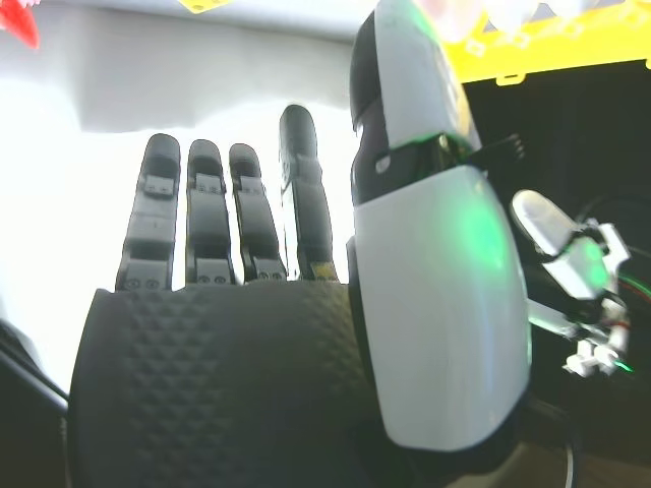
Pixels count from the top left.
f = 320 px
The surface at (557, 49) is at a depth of 10.2in.
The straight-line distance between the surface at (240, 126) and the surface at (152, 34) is 5.3in.
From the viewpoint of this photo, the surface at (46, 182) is 13.0in away.
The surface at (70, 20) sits 12.0in from the camera.
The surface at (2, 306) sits 13.2in from the camera.
